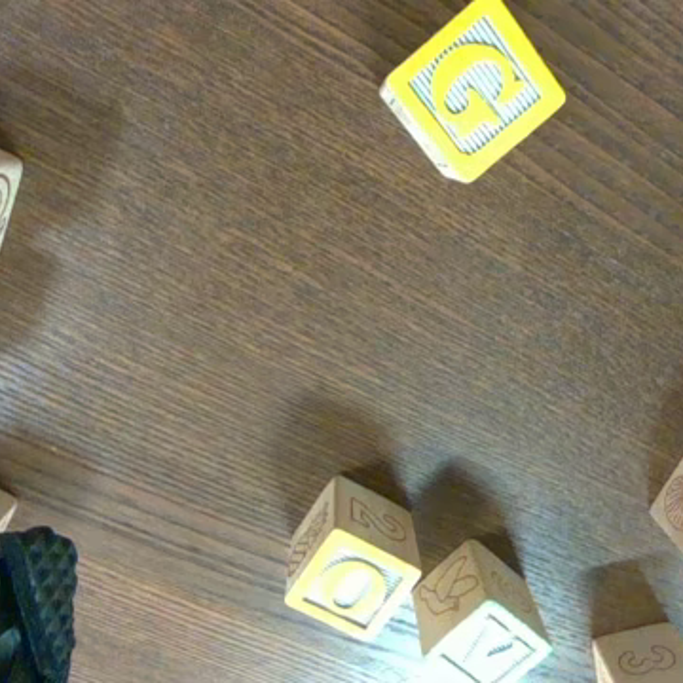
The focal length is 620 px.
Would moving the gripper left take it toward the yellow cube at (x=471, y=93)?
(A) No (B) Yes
(A)
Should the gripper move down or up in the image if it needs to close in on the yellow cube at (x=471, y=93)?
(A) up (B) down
(A)
